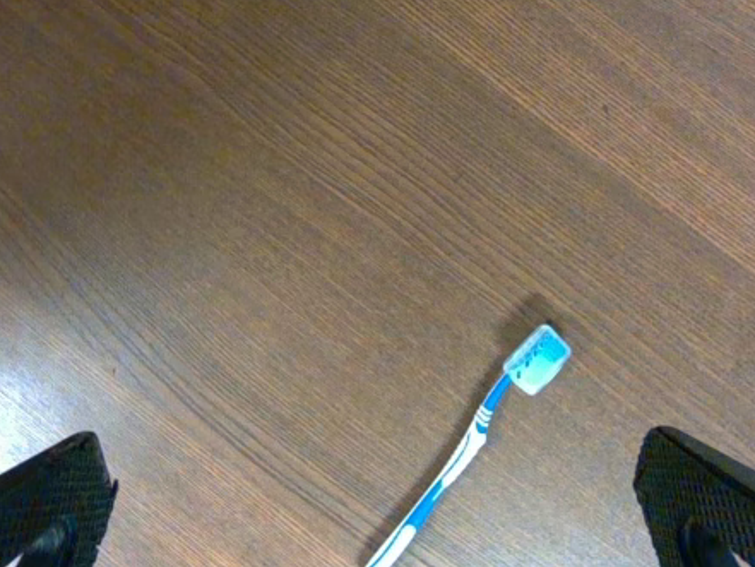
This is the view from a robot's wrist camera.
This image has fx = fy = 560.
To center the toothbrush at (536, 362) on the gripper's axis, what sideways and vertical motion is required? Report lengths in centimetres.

Right by 8.9 centimetres, down by 11.8 centimetres

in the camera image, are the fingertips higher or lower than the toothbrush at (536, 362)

Lower

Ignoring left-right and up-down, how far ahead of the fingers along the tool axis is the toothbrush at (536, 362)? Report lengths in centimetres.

Approx. 18.9 centimetres

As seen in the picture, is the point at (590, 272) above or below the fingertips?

Above

